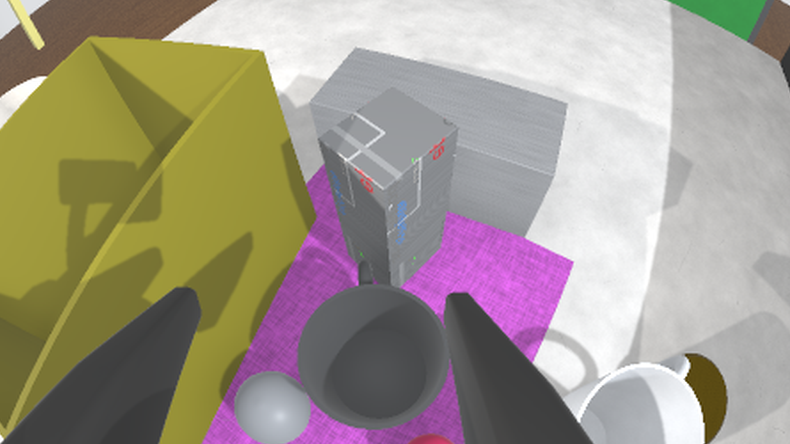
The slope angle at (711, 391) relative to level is 0 deg.
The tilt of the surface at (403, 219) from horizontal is 90 deg.
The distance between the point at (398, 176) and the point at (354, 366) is 7 inches.
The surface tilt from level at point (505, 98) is 0 deg.
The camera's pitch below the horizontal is 59 deg.
